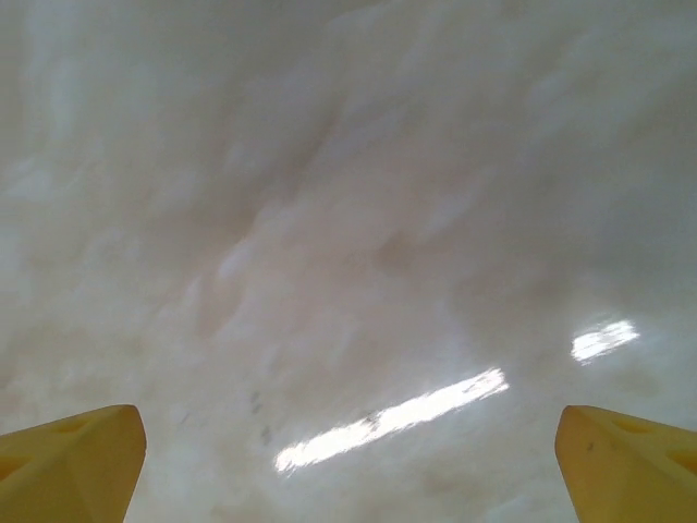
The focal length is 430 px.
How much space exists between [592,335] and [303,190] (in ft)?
0.314

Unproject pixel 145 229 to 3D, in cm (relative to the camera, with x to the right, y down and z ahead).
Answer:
(-7.0, -1.3, 14.7)

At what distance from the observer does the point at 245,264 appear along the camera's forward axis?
5.59 inches

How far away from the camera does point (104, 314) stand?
160 mm

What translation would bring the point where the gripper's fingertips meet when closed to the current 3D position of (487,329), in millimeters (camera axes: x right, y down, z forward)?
(41, -16, 37)

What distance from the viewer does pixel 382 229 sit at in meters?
0.129

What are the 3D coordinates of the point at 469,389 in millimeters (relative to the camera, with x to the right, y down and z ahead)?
(39, 39, 136)

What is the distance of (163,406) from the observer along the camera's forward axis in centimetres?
16.4

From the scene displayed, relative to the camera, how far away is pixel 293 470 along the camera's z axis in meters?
0.158

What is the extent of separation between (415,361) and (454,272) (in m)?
0.032

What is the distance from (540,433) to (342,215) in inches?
3.64

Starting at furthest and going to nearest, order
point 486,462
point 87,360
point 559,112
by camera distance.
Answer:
point 87,360, point 486,462, point 559,112

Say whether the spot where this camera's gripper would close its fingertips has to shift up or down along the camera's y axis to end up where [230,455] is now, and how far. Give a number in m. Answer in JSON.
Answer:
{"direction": "down", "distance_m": 0.037}

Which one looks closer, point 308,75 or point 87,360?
point 308,75

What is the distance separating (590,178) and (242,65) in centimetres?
10.4

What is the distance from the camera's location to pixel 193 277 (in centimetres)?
14.7

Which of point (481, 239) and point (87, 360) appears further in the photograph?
point (87, 360)

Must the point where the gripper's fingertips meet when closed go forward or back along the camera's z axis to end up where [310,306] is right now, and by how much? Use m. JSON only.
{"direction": "forward", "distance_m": 0.047}

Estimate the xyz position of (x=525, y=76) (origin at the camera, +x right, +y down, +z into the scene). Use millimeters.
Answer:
(46, -50, 112)

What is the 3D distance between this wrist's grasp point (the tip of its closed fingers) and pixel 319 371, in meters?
0.054

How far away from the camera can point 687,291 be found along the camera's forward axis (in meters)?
0.115

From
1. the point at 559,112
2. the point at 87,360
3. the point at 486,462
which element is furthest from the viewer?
the point at 87,360

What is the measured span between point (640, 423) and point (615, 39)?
0.296 ft

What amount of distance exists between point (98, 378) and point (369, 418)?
0.356 feet

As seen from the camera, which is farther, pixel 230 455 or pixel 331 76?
pixel 230 455

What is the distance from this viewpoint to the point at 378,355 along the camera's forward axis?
14.0cm

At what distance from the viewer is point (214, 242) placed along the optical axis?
143mm
